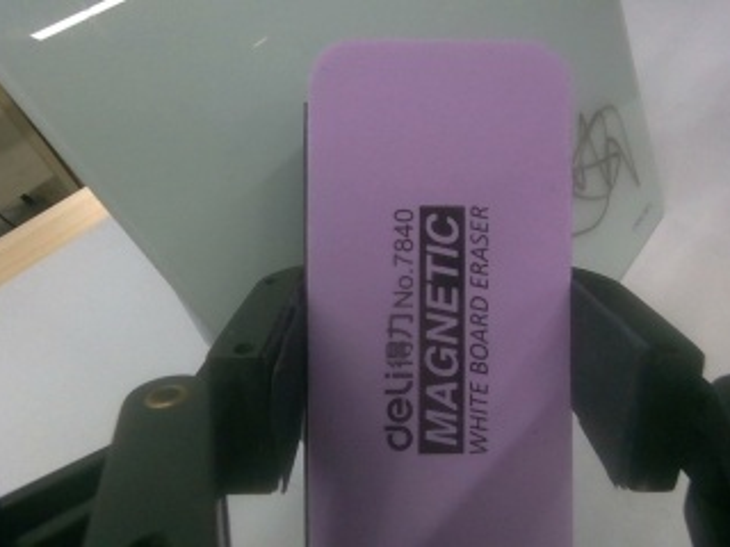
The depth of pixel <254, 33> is 0.119 m.
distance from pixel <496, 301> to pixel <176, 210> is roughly 0.072 m
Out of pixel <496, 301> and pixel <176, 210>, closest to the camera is pixel <496, 301>.
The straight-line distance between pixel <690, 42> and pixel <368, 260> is 0.426 m.
